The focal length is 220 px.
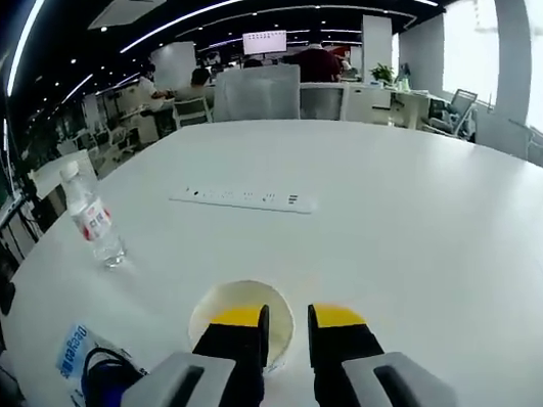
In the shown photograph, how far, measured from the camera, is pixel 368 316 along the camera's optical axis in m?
0.195

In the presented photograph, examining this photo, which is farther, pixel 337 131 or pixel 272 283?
pixel 337 131

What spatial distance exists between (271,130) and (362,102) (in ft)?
7.756

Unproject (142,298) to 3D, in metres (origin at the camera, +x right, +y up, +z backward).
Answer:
(-0.177, -0.127, -0.235)

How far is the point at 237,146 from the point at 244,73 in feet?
2.023

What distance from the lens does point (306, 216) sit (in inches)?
13.66

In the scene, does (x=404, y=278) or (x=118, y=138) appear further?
(x=118, y=138)

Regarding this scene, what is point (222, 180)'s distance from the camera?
47.5 centimetres

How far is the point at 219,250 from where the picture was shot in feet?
0.991

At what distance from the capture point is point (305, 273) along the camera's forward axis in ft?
0.839

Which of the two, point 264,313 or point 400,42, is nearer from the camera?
point 264,313

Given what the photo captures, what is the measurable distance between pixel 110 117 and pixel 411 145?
5.568 m

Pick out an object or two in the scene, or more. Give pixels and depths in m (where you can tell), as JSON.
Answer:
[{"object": "flat white power strip", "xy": [242, 198], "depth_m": 0.405}, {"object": "bottle", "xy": [91, 217]}, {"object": "packet", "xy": [77, 354]}, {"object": "table", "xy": [428, 234], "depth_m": 0.277}, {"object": "paper cup", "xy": [234, 305]}]

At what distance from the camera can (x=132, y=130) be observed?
3.605m

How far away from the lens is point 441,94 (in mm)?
2514

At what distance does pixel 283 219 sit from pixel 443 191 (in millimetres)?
365

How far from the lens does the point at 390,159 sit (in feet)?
1.675

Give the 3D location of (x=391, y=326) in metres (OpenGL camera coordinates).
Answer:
(0.127, -0.133, -0.178)
